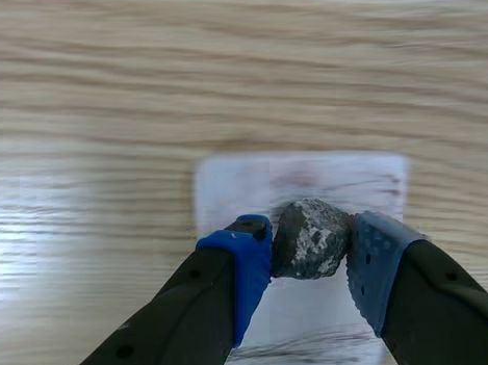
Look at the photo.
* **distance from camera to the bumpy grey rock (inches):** 4.8
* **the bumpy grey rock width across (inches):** 0.9
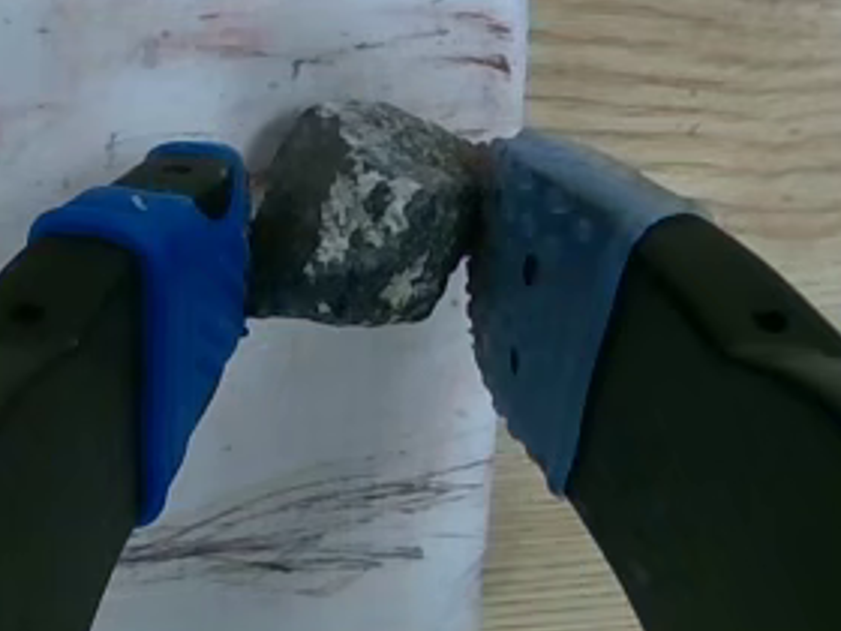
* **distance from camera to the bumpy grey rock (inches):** 4.9
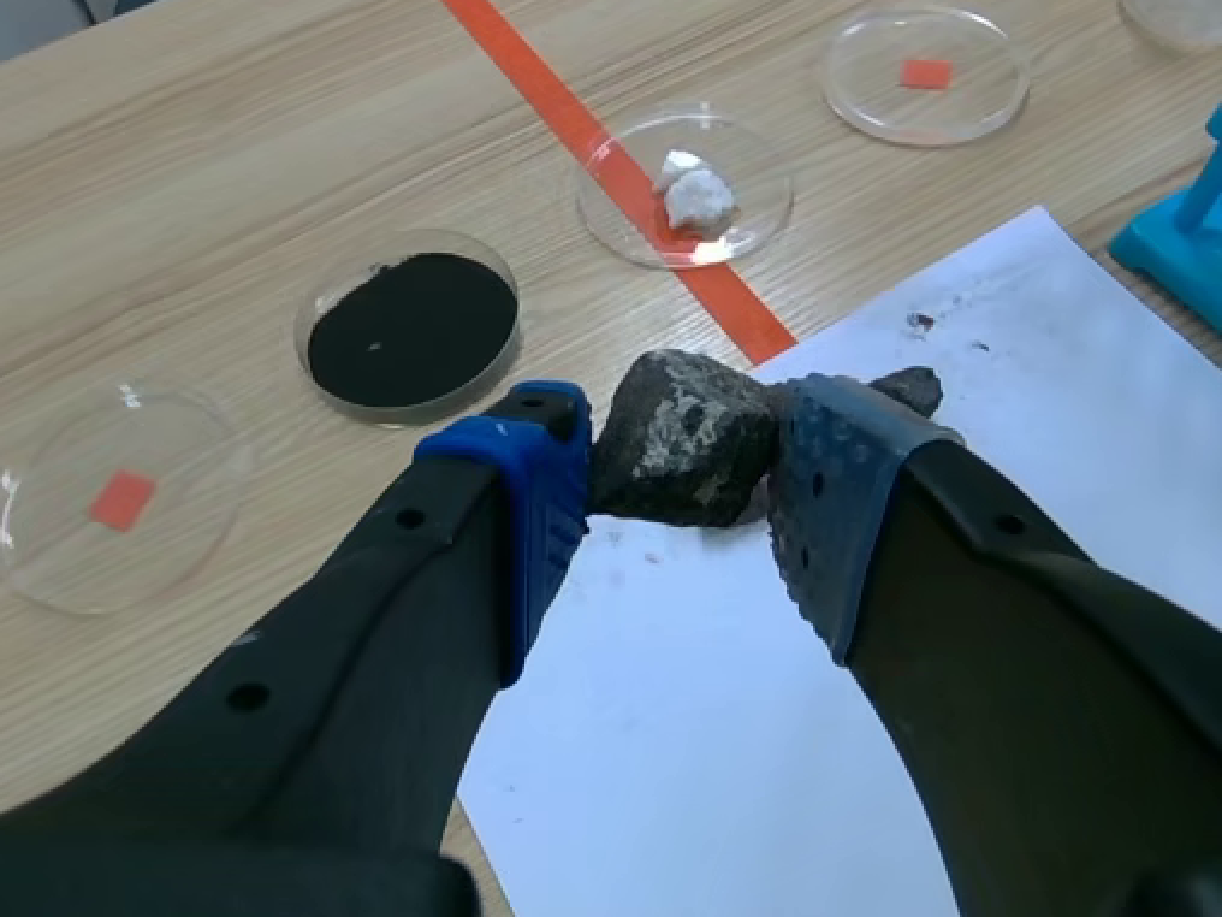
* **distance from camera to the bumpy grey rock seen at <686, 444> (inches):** 4.9
